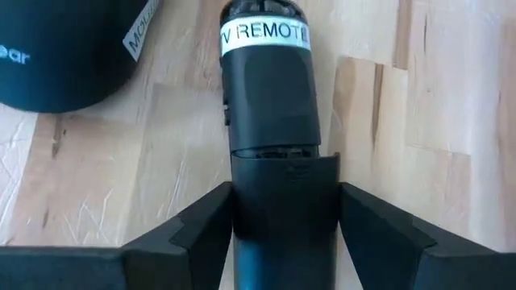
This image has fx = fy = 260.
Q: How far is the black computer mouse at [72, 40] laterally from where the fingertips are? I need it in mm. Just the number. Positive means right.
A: -74
